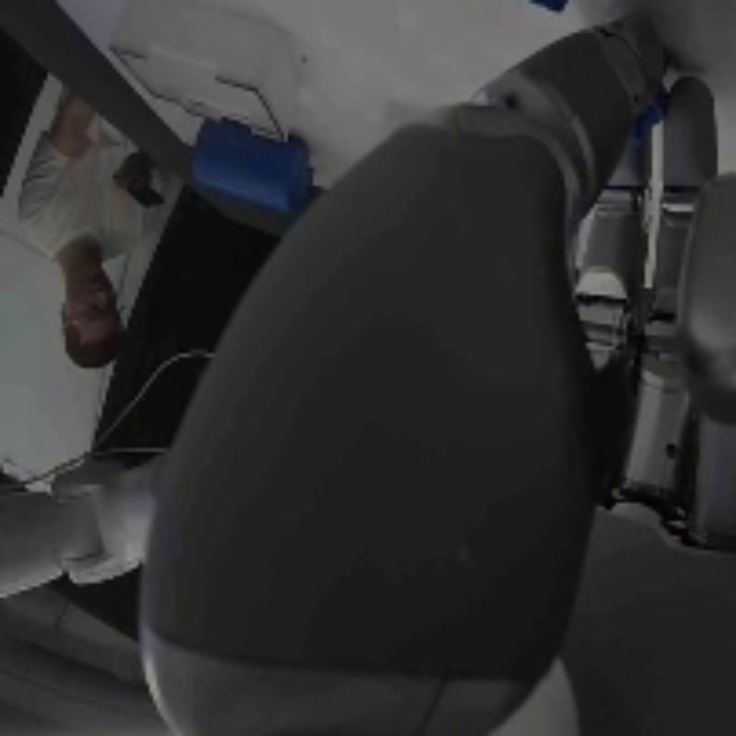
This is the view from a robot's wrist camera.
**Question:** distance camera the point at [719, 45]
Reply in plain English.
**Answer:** I'd estimate 0.09 metres.

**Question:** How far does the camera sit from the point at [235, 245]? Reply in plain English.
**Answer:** Roughly 1.84 metres.

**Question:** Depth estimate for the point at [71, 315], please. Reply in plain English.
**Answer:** Maybe 1.56 metres.

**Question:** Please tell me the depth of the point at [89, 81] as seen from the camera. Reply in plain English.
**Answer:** Looks like 0.31 metres.

